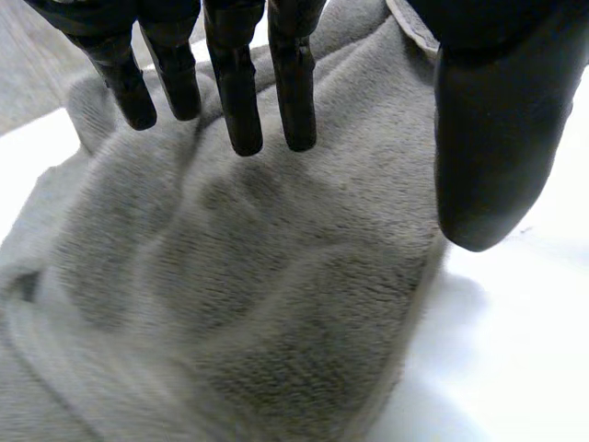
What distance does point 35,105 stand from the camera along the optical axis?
63.9cm

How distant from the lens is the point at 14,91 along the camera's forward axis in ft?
2.015

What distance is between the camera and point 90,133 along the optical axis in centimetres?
29.2

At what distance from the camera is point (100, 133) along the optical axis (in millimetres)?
292

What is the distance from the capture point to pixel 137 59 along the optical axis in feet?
2.373

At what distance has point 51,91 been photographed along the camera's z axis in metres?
0.646

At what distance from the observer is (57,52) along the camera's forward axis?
0.636 meters

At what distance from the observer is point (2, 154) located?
53.7 centimetres

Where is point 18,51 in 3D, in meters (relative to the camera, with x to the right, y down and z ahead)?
(-0.464, -0.290, 0.602)

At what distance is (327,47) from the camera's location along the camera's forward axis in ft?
0.919
